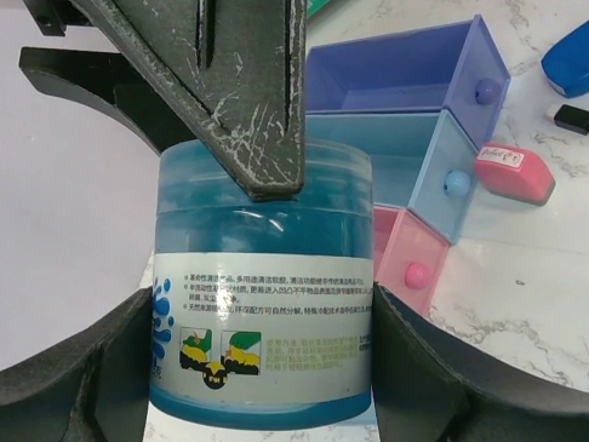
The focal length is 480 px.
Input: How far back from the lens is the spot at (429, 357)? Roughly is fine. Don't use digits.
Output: Nine centimetres.
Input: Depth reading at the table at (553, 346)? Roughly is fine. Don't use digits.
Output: Thirty-one centimetres.
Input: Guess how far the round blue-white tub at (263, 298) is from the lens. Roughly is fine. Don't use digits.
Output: Eleven centimetres.
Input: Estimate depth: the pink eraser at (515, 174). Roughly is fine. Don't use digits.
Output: Thirty-two centimetres.
